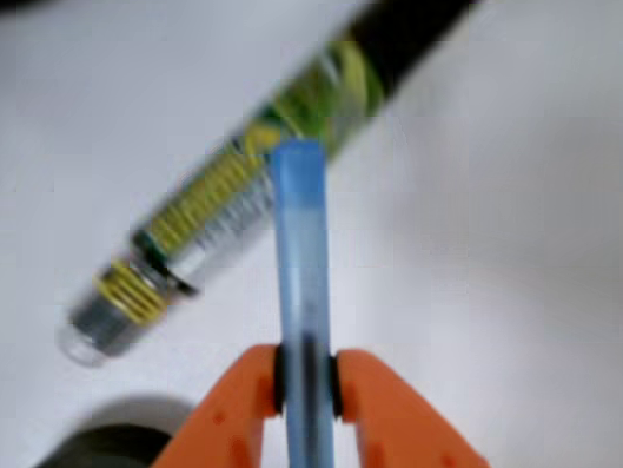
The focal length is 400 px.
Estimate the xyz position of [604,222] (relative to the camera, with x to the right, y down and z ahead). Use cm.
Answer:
(11.1, -0.5, 14.8)

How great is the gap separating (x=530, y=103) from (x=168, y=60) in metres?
0.149

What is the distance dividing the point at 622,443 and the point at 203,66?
0.735ft

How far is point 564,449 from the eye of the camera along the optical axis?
146 millimetres

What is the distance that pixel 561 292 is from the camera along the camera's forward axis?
149mm

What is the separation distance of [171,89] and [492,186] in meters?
0.139

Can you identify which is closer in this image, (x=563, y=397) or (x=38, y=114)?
(x=563, y=397)

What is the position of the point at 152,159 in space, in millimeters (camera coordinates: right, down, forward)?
(-67, -31, 177)

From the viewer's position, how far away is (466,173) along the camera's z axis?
15.8cm

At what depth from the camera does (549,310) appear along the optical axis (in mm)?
150

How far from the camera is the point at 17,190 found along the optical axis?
0.614 ft

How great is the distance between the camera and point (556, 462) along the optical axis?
0.479ft

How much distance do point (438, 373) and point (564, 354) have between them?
1.89 inches

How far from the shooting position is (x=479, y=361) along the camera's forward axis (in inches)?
6.02

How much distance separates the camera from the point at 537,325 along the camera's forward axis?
0.150m

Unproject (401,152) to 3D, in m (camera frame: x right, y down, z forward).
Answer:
(0.036, -0.033, 0.162)

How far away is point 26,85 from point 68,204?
0.058m

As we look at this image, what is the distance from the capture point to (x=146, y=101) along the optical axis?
0.179m

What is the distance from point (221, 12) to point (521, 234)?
15.2 centimetres
